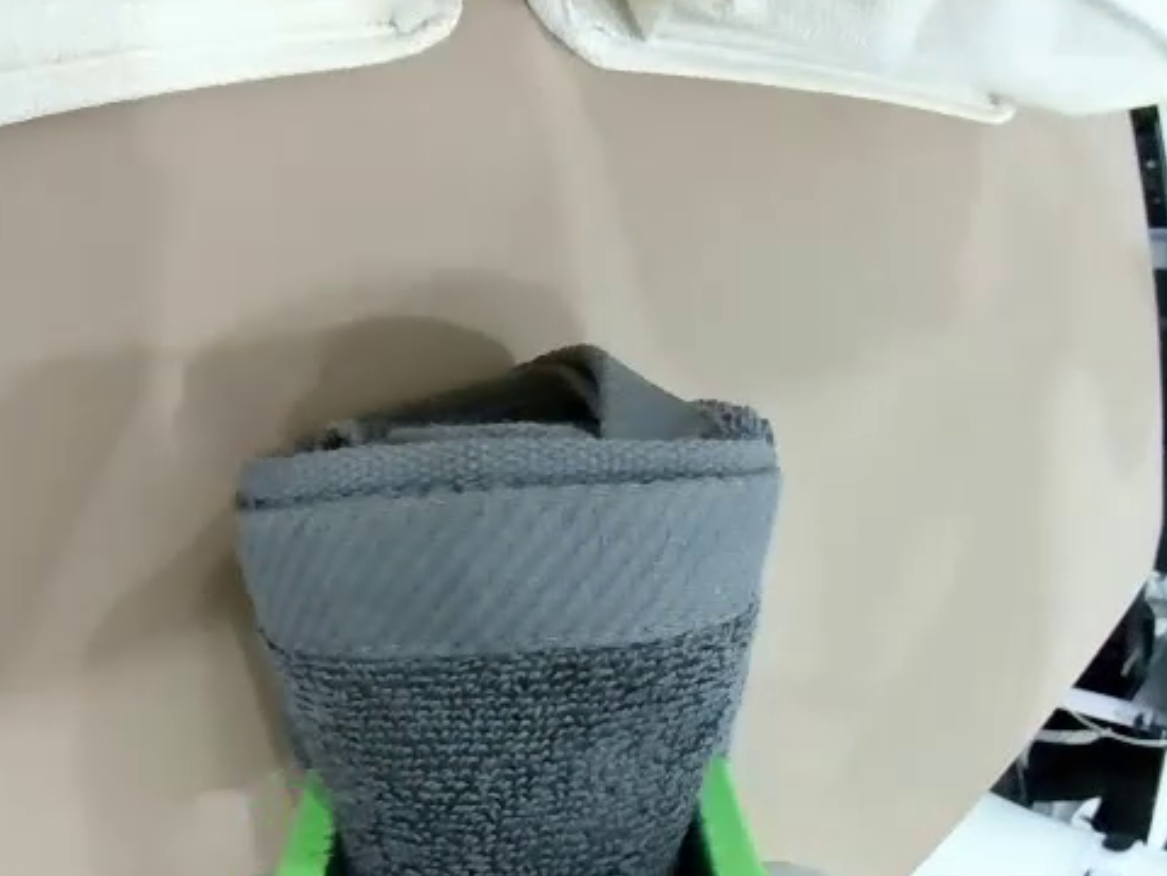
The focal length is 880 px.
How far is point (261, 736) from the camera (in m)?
0.164
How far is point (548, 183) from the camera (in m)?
0.186
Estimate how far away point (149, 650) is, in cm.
14.9
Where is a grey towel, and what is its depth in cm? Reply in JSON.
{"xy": [504, 573], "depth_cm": 10.5}
